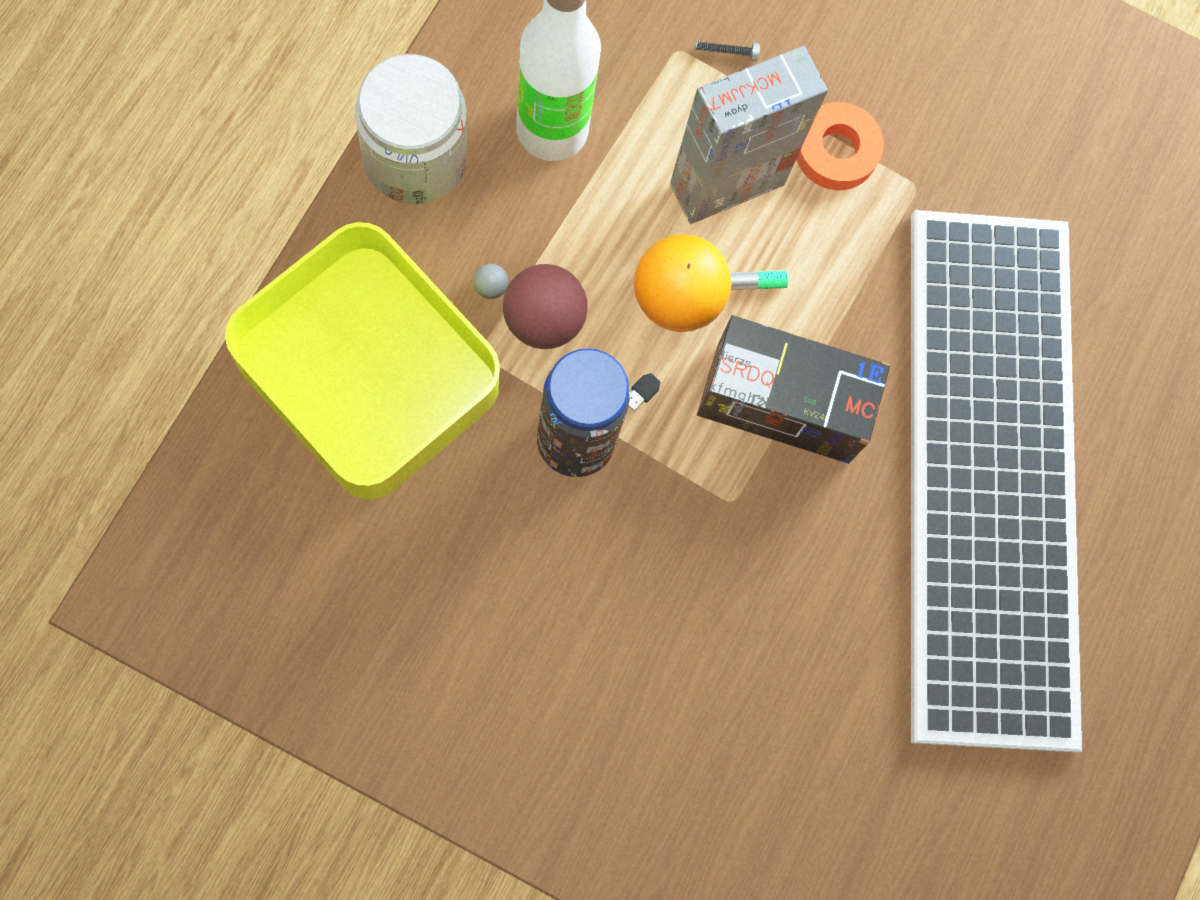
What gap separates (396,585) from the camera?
1.203 meters

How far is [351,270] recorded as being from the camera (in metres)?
1.259

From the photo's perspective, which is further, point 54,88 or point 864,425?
point 54,88

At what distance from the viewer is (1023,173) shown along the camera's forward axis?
4.354 ft

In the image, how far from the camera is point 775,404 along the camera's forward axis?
3.892ft

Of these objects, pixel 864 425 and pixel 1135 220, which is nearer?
pixel 864 425

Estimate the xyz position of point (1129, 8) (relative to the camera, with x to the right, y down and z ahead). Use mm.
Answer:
(463, -386, 1373)

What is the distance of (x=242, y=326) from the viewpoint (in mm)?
1220

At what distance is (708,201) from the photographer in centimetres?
125.7

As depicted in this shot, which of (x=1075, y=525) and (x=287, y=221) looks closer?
(x=1075, y=525)

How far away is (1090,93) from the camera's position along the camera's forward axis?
135.0 cm

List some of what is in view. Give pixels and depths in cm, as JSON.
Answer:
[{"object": "plug", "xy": [643, 390], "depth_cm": 124.6}, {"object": "ball", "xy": [545, 306], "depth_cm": 119.8}]

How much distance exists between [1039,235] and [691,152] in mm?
311

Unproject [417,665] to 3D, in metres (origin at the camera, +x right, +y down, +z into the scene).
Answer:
(-0.138, 0.163, 1.190)

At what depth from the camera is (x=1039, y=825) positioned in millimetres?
1195

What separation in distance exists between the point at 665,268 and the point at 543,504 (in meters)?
0.206

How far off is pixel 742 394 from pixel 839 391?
75 mm

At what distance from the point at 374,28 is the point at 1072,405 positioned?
1.291m
